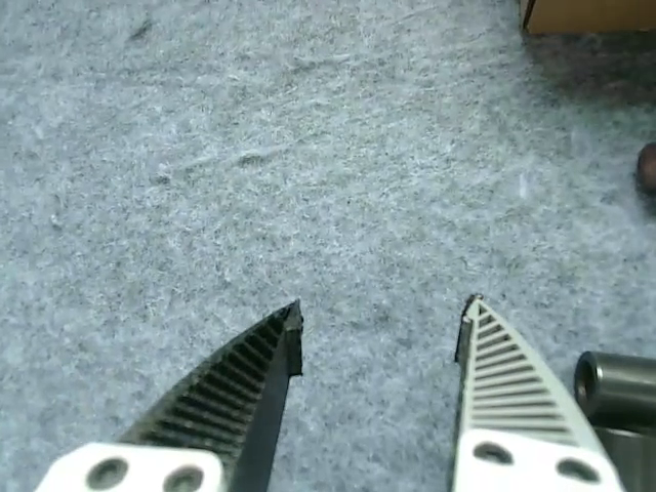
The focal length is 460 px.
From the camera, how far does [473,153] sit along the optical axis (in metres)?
0.16

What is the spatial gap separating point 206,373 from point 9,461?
115mm

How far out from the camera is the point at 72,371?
163mm

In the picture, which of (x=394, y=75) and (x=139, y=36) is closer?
(x=394, y=75)

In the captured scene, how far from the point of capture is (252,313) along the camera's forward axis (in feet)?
0.51

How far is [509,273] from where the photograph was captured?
0.14m

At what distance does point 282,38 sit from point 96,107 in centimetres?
8.1

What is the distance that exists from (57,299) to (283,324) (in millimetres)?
103

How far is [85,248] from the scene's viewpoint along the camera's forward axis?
0.574ft

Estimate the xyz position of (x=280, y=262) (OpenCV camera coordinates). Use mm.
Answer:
(-16, 6, 159)

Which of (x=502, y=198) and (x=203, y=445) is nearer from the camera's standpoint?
(x=203, y=445)

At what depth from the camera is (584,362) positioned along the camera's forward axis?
12.9 centimetres

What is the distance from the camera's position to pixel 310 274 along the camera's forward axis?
156 mm

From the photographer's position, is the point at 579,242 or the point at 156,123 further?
the point at 156,123

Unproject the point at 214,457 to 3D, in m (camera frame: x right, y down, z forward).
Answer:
(-0.018, 0.034, 0.075)

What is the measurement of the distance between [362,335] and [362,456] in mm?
35

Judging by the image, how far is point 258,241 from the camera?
16.2 centimetres
